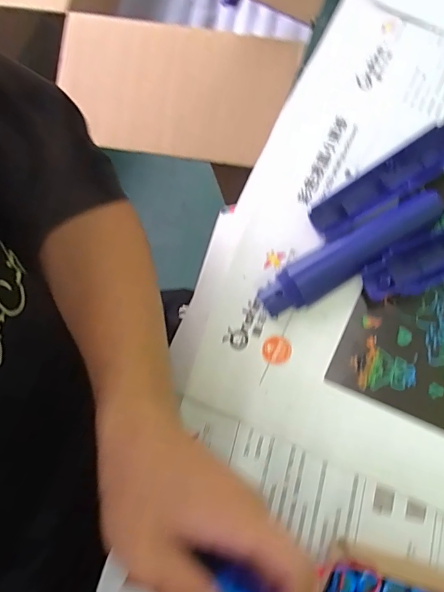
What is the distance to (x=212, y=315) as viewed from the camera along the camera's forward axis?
0.34 m

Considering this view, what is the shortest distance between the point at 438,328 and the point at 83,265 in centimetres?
26.7

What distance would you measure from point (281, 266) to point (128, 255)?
116mm

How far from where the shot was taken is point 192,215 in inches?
42.34

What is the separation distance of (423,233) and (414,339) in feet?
0.29

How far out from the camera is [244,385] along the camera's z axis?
321 mm

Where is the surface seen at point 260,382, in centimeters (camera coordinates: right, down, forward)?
(3.2, 6.7, 32.0)

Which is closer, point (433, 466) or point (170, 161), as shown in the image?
point (433, 466)

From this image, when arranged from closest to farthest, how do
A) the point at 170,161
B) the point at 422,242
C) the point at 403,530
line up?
the point at 403,530
the point at 422,242
the point at 170,161

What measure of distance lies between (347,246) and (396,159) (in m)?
0.09

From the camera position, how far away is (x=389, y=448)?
293mm

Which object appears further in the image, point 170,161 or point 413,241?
point 170,161

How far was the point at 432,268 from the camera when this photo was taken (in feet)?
1.03

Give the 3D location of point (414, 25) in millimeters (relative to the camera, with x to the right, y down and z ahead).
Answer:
(188, -264, 381)

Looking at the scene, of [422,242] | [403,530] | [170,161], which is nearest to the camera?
[403,530]

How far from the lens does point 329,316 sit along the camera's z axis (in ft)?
1.07

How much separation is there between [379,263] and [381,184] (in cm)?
7.6

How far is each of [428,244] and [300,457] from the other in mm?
197

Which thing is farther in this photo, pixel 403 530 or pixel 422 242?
pixel 422 242

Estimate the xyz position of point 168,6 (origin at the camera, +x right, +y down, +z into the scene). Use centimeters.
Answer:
(-9.0, -55.5, 85.5)

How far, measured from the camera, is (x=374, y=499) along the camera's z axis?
0.940 ft

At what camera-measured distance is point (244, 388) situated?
0.32 metres
